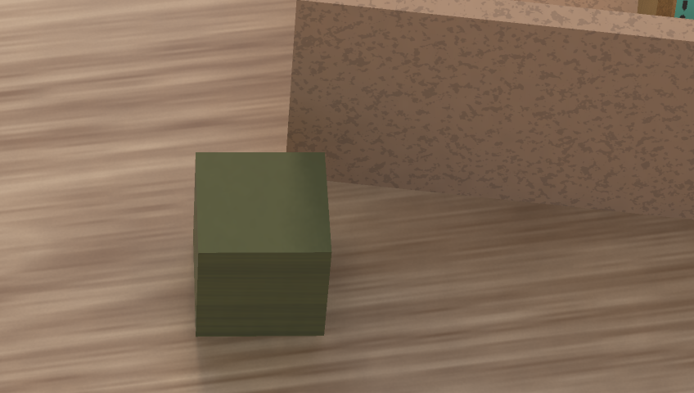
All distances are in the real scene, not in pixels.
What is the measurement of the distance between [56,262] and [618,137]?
0.550 feet

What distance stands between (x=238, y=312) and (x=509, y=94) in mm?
100

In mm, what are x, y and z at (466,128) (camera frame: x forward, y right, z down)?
(774, 35, -20)

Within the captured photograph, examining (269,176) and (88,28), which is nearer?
(269,176)

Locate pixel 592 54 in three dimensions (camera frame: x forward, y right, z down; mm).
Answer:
(747, 69, -40)

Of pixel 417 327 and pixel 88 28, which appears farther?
pixel 88 28

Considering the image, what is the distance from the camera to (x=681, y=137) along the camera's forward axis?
2.523ft

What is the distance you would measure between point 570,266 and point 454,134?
5.2 centimetres

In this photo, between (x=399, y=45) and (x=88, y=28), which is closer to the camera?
(x=399, y=45)

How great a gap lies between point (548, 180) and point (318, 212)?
0.277 ft

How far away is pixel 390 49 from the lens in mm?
752

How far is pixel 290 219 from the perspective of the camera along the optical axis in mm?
737

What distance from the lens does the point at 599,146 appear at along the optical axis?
775mm

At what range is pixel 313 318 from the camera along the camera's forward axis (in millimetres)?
751

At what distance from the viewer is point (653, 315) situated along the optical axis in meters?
0.771

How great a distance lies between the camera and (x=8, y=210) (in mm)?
781

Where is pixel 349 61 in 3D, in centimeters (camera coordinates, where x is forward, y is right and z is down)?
(75.7, 0.1, -3.9)

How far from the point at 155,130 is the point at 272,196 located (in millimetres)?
77

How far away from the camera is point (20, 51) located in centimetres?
82.4

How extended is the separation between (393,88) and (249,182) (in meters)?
0.053

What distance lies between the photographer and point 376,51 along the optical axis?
0.753 m
